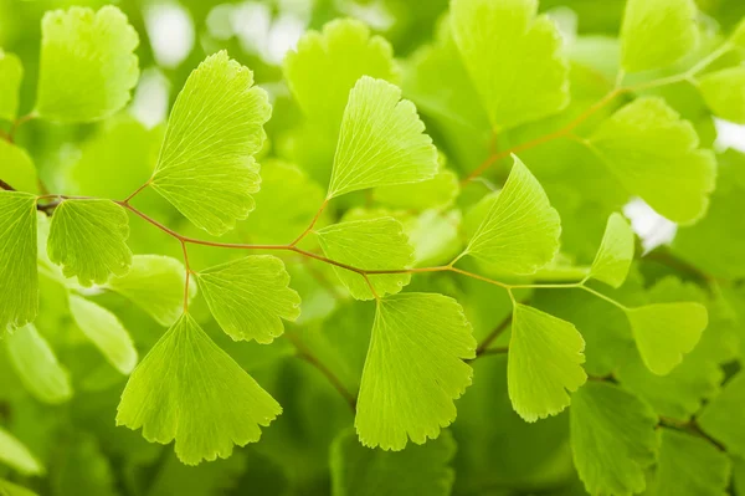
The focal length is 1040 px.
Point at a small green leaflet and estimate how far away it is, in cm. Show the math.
Pixel: (214, 146)
Edge pixels: (201, 228), (226, 52)
Apparent size = √((226 - 201)² + (228 - 52)²) = 178 px
Actual size ≈ 1.5 cm
Depth = focal length · actual size / apparent size = 1040 · 1.5 / 178 = 8.8 cm
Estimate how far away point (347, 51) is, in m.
0.106
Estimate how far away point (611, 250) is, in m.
0.096
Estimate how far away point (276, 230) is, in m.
0.114
